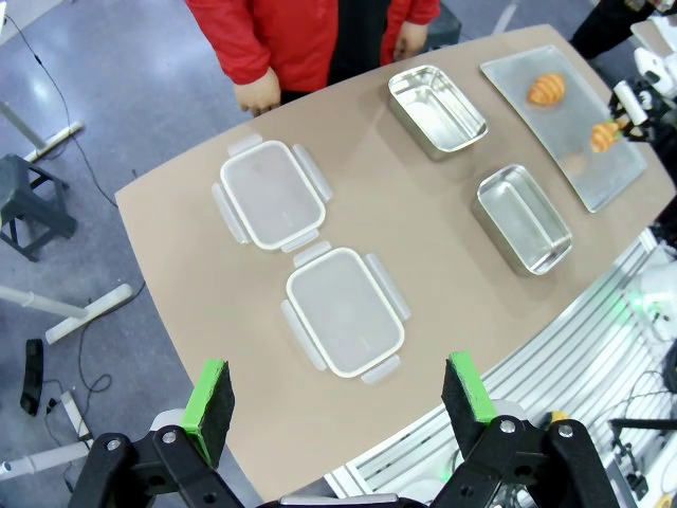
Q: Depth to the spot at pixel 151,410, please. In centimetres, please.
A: About 132.0 cm from the camera.
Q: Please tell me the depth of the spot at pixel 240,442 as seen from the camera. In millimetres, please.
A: Approximately 529 mm.
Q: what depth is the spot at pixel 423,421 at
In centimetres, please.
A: Roughly 68.5 cm from the viewpoint.
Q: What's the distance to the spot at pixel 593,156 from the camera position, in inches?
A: About 28.5 in from the camera.
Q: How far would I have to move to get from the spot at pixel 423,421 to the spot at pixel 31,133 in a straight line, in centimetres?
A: Around 203.7 cm.
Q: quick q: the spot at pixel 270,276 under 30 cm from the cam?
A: no
